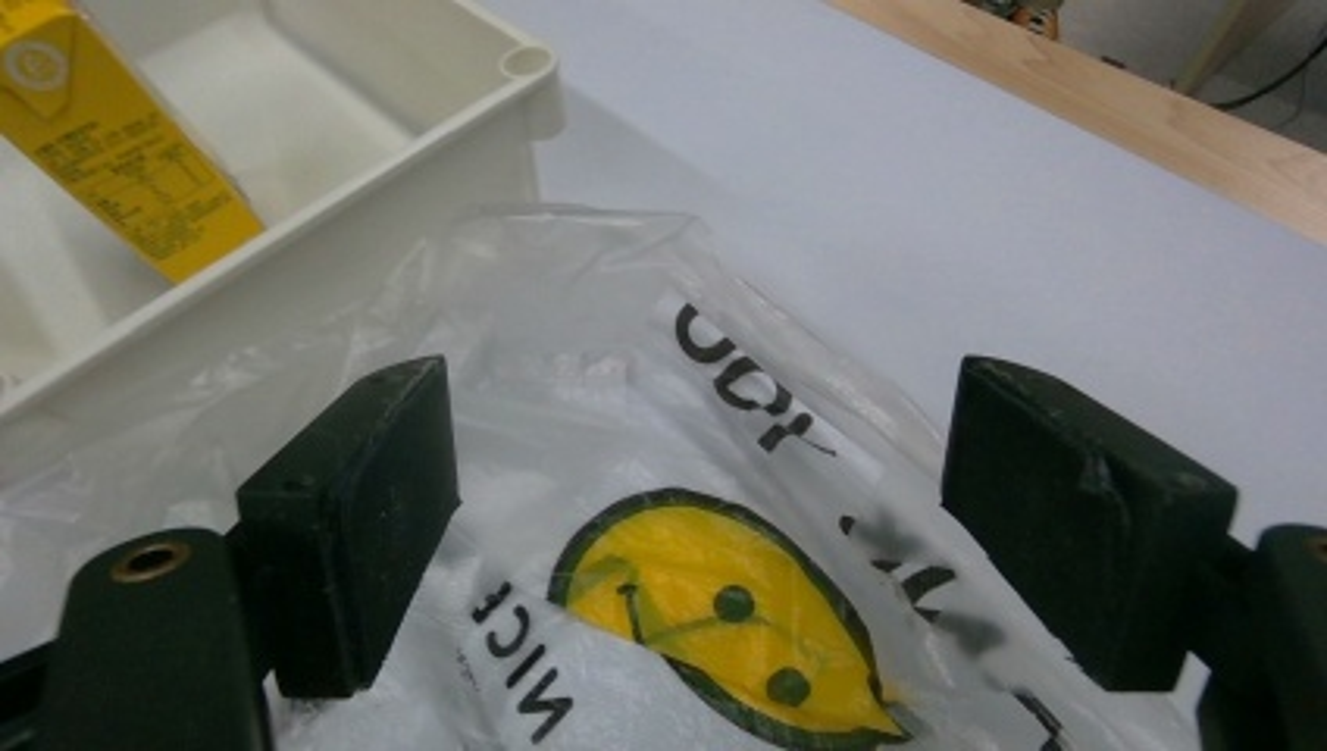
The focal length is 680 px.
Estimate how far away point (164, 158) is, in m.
0.238
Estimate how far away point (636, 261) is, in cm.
25.7
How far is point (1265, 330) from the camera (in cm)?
23.6
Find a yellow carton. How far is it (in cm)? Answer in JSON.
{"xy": [86, 120], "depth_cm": 21.8}
